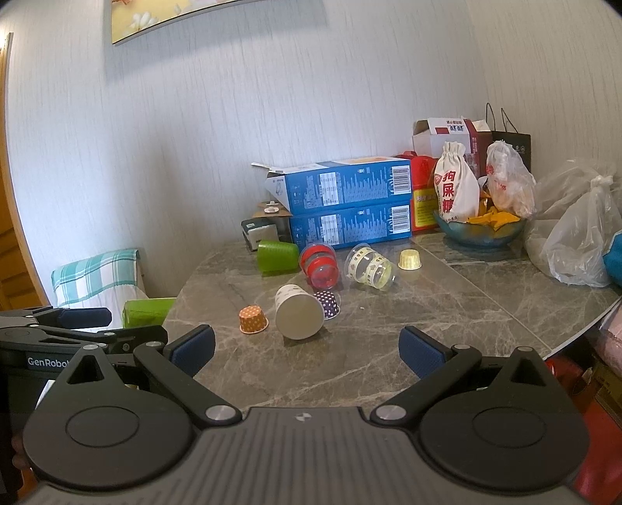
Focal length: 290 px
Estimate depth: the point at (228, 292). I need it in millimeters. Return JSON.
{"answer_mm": 599}
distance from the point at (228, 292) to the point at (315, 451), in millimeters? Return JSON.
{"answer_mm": 579}
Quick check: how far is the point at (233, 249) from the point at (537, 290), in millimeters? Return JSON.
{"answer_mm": 790}
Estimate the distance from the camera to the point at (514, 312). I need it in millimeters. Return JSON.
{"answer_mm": 361}
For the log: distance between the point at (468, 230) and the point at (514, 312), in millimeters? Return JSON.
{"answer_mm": 234}
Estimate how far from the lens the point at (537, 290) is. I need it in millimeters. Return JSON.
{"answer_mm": 389}
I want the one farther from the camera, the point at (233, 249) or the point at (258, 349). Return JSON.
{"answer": "point at (233, 249)"}
